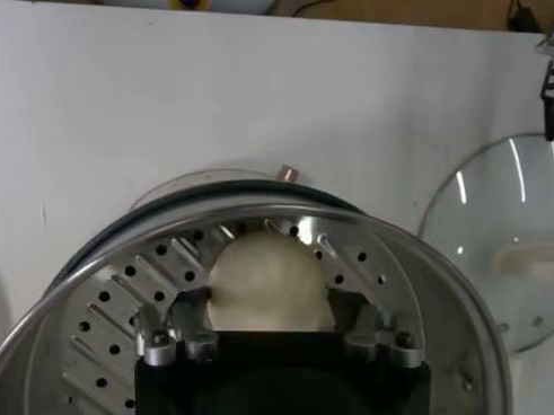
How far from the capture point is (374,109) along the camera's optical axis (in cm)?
40.2

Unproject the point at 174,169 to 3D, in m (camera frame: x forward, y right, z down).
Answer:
(0.358, -0.101, -0.037)

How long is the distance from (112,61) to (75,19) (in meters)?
0.04

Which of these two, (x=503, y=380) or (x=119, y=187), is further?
(x=119, y=187)

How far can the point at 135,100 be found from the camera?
1.108 ft

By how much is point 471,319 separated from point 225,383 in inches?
5.95

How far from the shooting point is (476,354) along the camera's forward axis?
0.23 metres

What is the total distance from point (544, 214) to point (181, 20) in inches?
18.90

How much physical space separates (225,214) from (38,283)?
0.923 ft

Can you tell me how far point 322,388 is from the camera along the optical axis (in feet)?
0.42

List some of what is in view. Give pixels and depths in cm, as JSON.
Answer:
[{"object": "tray", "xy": [113, 327], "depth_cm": 22.5}]

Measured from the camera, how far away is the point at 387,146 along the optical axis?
413 millimetres

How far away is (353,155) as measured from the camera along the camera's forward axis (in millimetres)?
404

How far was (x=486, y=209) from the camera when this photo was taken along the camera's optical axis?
0.46 m

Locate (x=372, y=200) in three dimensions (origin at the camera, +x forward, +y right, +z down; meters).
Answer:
(0.419, 0.106, -0.008)

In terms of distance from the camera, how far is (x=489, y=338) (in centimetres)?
21.5

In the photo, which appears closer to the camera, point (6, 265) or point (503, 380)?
point (503, 380)

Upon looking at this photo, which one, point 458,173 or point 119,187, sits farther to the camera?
point 458,173
